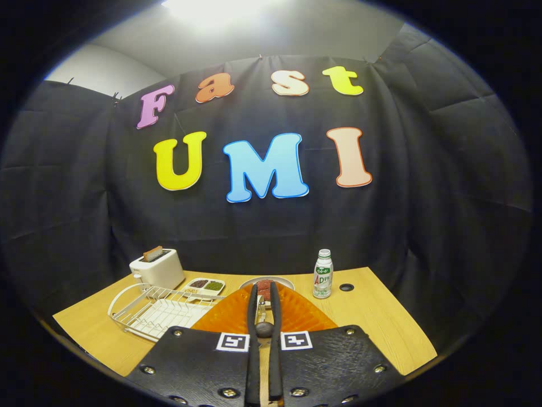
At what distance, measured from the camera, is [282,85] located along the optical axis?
0.753 meters

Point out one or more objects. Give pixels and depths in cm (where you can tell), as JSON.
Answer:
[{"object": "white wire dish rack", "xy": [152, 311]}, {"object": "small bottle", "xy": [323, 275], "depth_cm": 51.4}, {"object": "white toaster", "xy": [158, 268], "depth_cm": 54.0}, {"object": "spoon", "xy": [263, 328]}, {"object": "wooden bench", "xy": [378, 316], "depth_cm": 35.7}, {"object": "small two-part tray", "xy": [206, 286], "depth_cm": 63.9}]

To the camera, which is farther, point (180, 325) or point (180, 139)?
point (180, 139)

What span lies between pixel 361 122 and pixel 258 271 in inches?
37.35

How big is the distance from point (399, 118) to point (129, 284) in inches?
62.09

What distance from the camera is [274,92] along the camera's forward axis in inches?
29.86

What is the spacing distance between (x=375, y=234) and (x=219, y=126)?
0.937m

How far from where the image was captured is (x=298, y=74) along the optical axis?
0.740 m

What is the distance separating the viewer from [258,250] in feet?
2.619

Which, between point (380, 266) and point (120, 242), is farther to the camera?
point (120, 242)

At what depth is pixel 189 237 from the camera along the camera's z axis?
2.696 ft

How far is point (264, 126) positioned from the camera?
30.37 inches

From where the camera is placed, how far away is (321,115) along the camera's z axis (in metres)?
0.746

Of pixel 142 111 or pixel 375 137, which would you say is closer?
pixel 375 137

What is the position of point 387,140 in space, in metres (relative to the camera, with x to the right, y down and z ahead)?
(0.558, -0.351, 0.710)

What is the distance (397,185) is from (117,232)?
5.207ft

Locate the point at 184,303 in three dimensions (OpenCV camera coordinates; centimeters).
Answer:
(-28.7, 38.2, 48.3)

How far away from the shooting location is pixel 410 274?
68.2 centimetres
